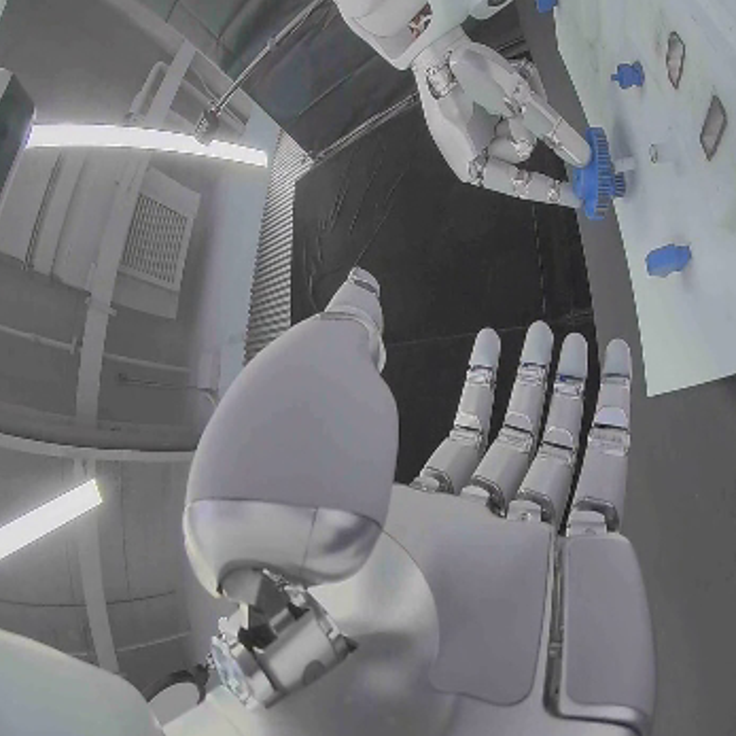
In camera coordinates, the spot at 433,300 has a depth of 1.00 metres.
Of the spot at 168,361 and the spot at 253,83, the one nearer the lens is the spot at 253,83.
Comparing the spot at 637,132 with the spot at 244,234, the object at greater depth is the spot at 244,234.
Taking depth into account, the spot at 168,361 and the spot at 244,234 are 1.11 metres apart.
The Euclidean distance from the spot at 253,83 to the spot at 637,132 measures 1.63 metres.
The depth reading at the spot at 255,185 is 2.08 metres.
